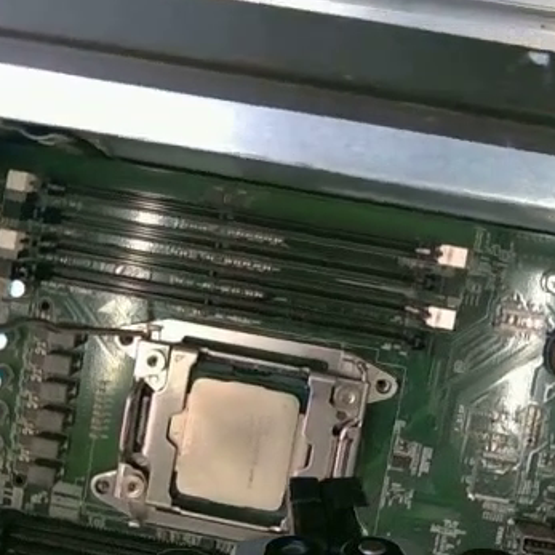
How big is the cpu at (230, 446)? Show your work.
Real size ~ 4.5 cm
Edge pixels: (219, 504), (243, 382)
Size in pixels = sqrt((243 - 219)**2 + (504 - 382)**2) = 124 px
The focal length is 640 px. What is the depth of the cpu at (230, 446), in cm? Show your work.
Depth = focal length * real size / size in pixels = 640 * 4.5 / 124 = 23.2 cm
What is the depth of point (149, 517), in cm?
23.5
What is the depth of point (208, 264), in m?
0.23
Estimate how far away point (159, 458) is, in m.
0.23
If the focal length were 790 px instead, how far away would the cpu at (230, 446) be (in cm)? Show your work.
Depth = focal length * real size / size in pixels = 790 * 4.5 / 124 = 28.7 cm
